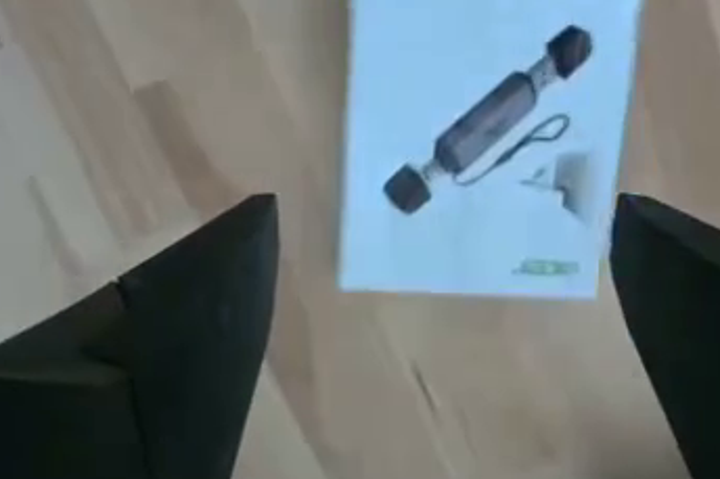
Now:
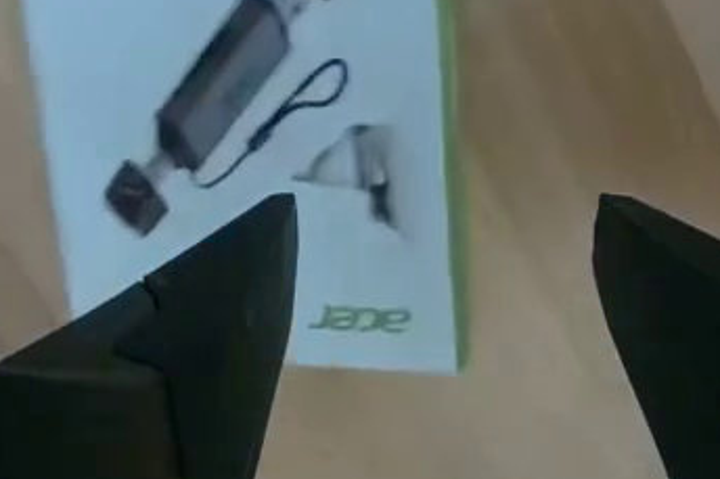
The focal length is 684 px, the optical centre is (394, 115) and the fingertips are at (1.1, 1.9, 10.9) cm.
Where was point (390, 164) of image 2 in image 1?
[578, 177]
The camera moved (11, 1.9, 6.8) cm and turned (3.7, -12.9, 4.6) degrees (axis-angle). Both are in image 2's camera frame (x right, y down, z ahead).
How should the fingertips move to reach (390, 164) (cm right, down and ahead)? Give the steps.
Match in image 1: (578, 177)
Lens distortion: small
With the camera's turn undone = (578, 177) rotated by (-3.7, 12.9, -4.6) degrees = (766, 207)
Disparity in x = 766 - 390 = 376 px
Pixels from centre = 766 - 394 = 372 px
Depth = (focal length * move right - pixels from centre * move ahead) / disparity = (684 * 11 - 372 * 6.8) / 376 = (7524 - 2529.6) / 376 = 4994.4 / 376 = 13.3 cm
Right of the camera = (x - centre x) * depth / focal length = (390 - 394) * 13.3 / 684 = -0.1 cm
Down from the camera = (y - centre y) * depth / focal length = (164 - 115) * 13.3 / 684 = 1.0 cm
From the fingertips = (right, down, depth) - fingertips = (-0.1, 1.0, 13.3) - (1.1, 1.9, 10.9) = (-1.2, -0.9, 2.4) cm
If I closed now, would that point be between the fingertips? no
